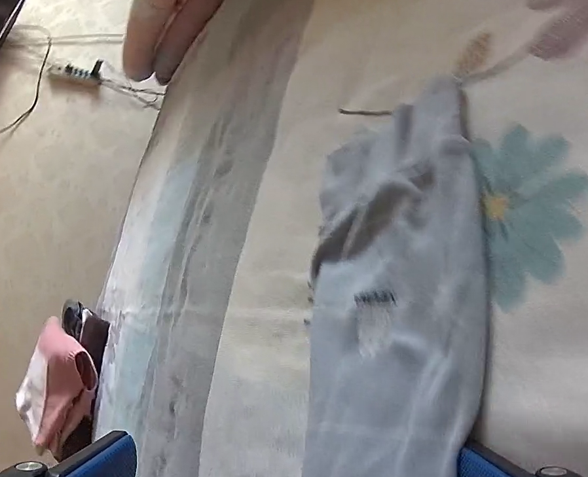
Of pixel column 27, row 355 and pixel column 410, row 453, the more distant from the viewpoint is pixel column 27, row 355.
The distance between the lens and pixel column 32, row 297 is 151.5cm.
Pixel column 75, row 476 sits 8.8cm from the camera.
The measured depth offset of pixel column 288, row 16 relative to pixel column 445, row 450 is 31.3cm.
